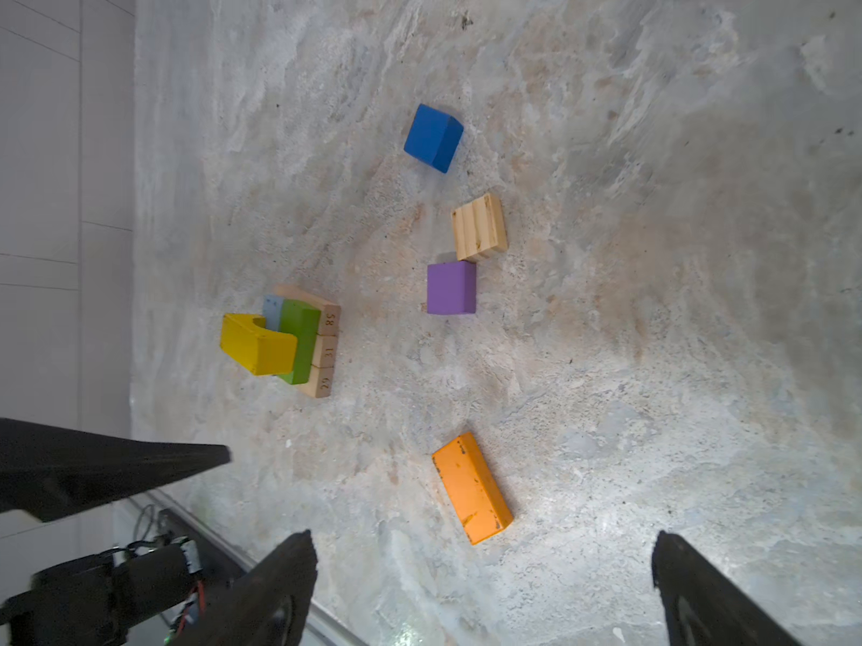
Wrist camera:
Where the purple cube at <451, 276> currently is, that's where the dark-blue cube at <437, 131> should go; what's the move in the camera's left/right, up/down and forward/back directions?
Answer:
Right 1 cm, down 9 cm, back 0 cm.
To get to the orange block at <469, 483>, does the purple cube at <451, 276> need to travel up or down in the frame?
Answer:
Down.
